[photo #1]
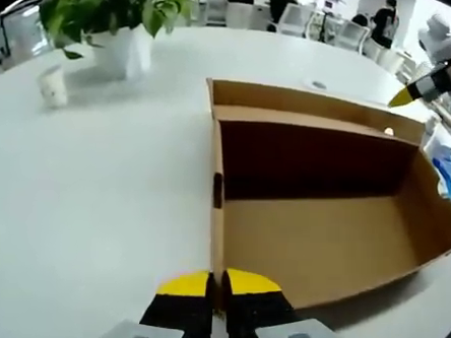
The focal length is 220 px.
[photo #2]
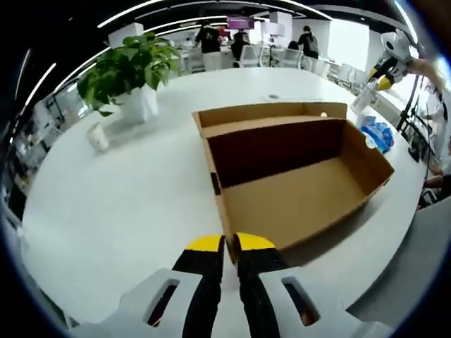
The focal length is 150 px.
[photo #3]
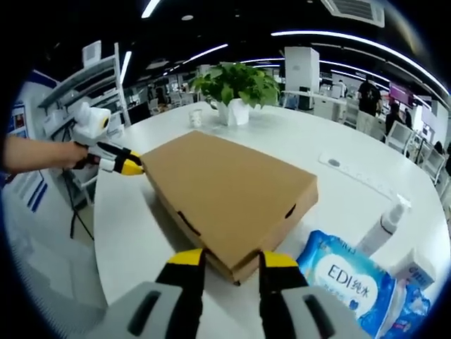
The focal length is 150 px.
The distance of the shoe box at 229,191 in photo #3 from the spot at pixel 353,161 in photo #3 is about 17.9 inches.
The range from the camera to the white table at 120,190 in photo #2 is 9.9 inches.
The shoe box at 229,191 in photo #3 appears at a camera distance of 6.0 inches.
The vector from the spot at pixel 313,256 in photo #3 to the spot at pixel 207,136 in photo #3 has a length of 10.7 inches.
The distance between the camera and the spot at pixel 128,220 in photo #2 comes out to 8.2 inches.
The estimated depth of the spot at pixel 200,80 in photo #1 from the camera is 16.9 inches.
